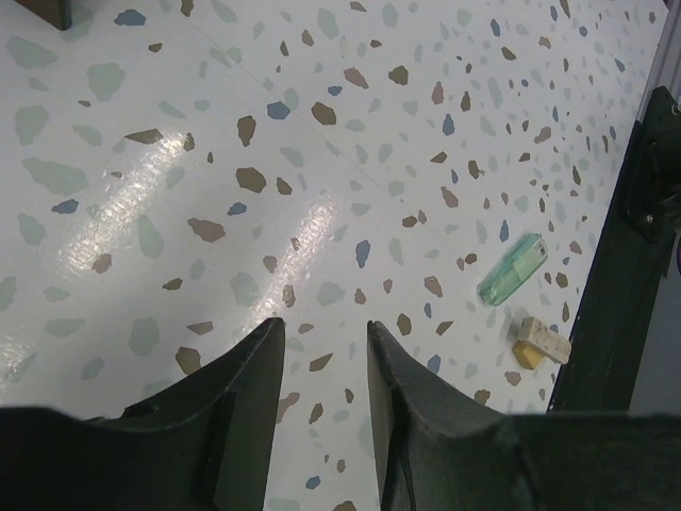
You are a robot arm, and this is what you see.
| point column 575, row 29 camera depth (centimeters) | 44 |
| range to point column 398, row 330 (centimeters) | 30 |
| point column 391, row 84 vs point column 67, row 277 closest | point column 67, row 277 |
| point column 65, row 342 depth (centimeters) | 20 |
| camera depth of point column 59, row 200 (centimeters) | 20 |
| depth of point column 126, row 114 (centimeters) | 22 |
